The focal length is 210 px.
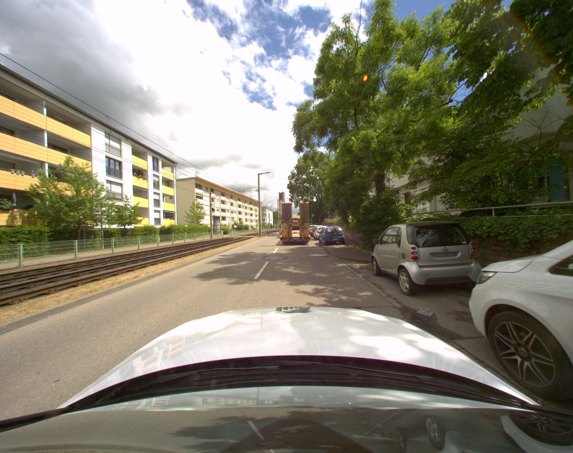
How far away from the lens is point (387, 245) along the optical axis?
18.1ft

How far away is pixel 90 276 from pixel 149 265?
7.39ft

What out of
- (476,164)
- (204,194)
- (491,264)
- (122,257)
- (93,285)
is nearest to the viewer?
(491,264)

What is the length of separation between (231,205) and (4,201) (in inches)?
2348

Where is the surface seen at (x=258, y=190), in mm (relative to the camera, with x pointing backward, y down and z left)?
(-32528, -5237, 4819)

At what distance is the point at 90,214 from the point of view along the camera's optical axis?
17476mm

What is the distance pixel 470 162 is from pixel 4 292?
527 inches

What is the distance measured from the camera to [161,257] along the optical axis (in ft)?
43.7

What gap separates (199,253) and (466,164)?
545 inches

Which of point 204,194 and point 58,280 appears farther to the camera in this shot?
point 204,194

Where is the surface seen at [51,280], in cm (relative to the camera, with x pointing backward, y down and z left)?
(-737, 187, 820)

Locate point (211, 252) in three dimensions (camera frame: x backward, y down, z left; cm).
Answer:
(-1377, 173, 509)

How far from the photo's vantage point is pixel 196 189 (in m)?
55.5

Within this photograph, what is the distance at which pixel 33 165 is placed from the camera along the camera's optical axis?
18512 millimetres

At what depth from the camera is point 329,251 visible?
12.5m

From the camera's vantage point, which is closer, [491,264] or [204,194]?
[491,264]

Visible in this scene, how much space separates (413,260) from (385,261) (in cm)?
121

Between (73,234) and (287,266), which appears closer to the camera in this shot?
(287,266)

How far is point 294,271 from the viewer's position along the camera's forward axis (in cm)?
721

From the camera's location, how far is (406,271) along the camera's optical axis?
4.54 metres

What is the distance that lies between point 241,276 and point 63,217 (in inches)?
728

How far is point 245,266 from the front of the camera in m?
8.48

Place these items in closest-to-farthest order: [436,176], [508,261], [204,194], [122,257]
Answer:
[508,261] < [436,176] < [122,257] < [204,194]
